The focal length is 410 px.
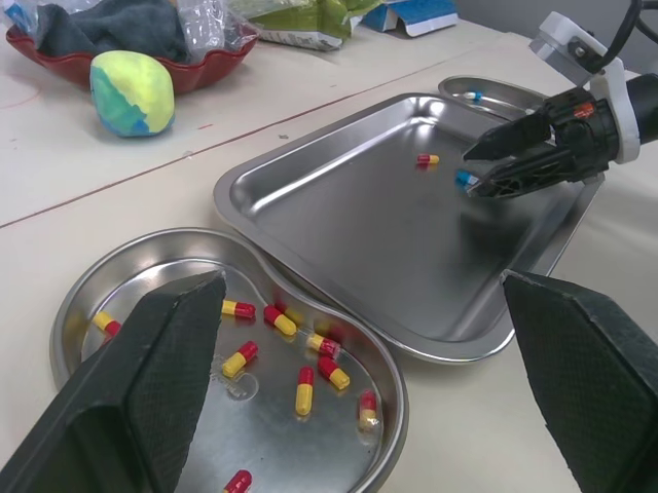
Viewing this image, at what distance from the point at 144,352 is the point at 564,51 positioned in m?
0.347

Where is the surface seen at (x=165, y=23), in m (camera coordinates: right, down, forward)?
(-0.163, -0.219, 0.388)

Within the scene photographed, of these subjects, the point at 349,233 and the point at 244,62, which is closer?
the point at 349,233

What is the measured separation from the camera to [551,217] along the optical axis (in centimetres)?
31.5

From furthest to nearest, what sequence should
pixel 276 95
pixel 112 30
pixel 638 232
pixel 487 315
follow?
pixel 276 95
pixel 112 30
pixel 638 232
pixel 487 315

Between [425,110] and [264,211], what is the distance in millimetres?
240

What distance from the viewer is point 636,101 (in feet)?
0.905

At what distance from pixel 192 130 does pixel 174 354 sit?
0.337 meters

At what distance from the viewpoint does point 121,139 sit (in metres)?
0.343

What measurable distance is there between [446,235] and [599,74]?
0.513ft

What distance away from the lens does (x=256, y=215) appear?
290 millimetres

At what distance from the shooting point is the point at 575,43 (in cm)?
29.1

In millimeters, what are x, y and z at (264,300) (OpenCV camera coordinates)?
(-38, 30, 231)

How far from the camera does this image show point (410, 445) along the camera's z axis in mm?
180

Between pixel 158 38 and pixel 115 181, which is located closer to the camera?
pixel 115 181

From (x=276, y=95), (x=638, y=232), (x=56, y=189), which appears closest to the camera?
(x=56, y=189)

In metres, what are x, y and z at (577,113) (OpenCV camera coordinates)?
(0.171, -0.095, 0.280)

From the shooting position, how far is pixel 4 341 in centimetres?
19.2

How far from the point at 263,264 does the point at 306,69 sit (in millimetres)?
374

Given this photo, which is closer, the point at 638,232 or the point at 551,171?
the point at 551,171

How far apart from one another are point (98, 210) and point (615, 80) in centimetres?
36.7

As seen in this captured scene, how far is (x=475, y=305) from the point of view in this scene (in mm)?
244

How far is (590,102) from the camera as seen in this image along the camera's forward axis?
0.281 meters
